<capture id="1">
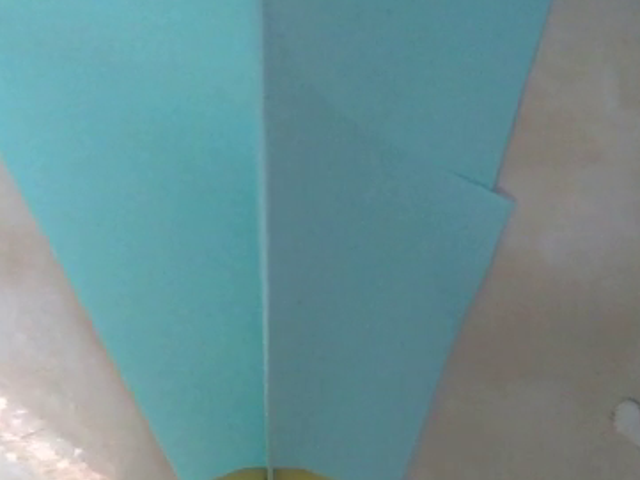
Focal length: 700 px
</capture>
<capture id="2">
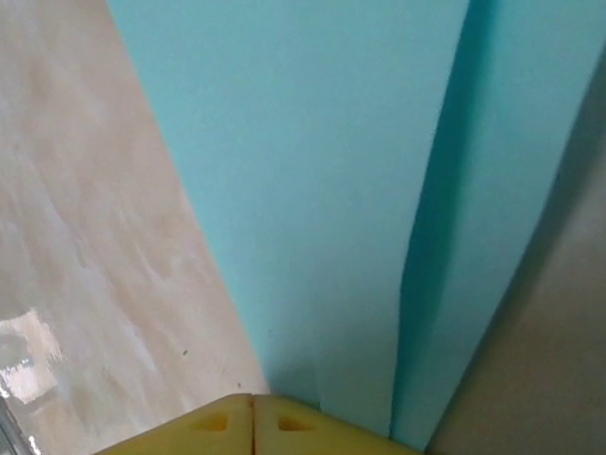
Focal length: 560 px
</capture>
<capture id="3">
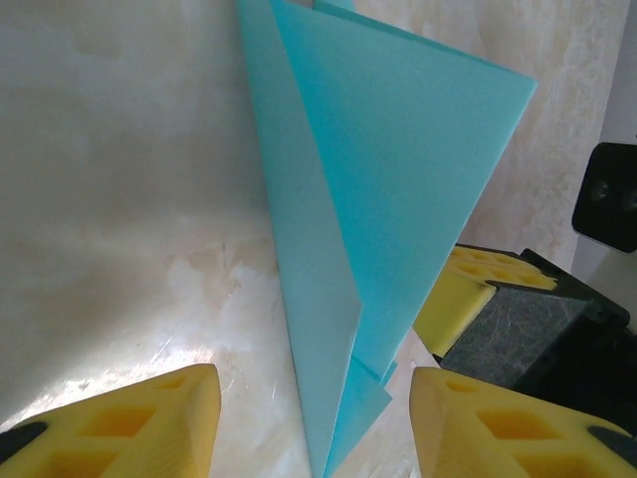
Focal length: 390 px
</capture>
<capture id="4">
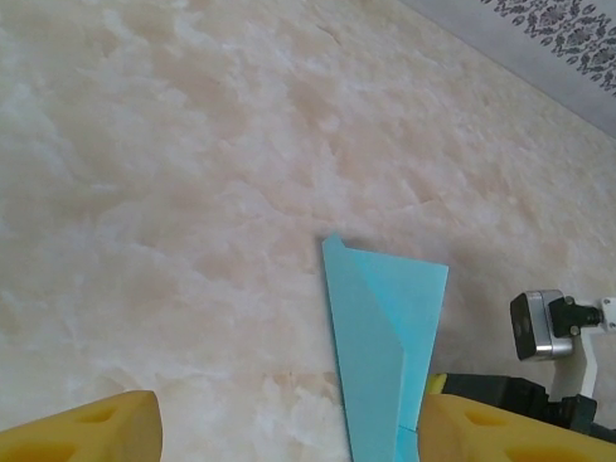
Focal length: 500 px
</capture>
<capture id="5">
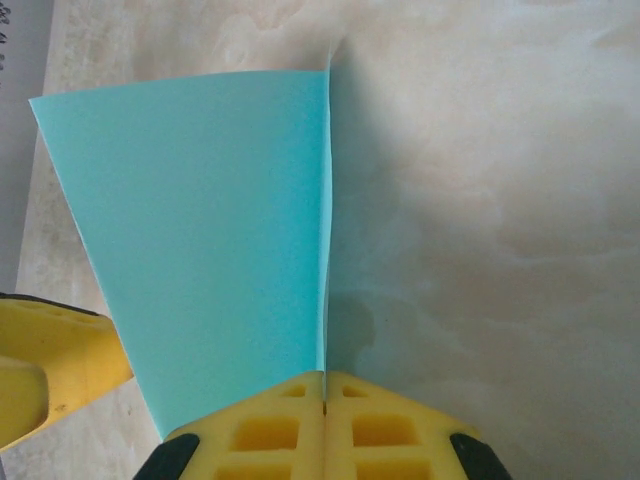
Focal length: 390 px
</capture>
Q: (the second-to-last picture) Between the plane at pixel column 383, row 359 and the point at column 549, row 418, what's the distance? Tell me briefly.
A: About 9.6 cm, straight-line.
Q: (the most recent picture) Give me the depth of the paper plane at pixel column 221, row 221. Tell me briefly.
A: Depth: 10.8 cm.
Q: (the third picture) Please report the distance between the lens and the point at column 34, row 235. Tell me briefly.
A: Roughly 8.6 cm from the viewpoint.
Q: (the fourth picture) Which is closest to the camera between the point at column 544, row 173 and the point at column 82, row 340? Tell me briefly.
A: The point at column 82, row 340, I think.
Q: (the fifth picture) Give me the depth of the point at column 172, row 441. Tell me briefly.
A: It's about 6.2 cm away.
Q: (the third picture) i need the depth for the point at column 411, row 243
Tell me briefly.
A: Looks like 10.7 cm.
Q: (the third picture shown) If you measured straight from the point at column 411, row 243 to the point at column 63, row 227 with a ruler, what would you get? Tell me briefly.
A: 8.7 cm or so.
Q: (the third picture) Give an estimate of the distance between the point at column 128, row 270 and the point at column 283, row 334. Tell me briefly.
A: About 6.7 cm, straight-line.
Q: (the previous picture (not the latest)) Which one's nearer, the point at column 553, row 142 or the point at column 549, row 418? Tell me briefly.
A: That would be the point at column 549, row 418.
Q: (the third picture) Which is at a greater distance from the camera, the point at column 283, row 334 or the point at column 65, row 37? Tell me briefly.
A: My answer is the point at column 283, row 334.
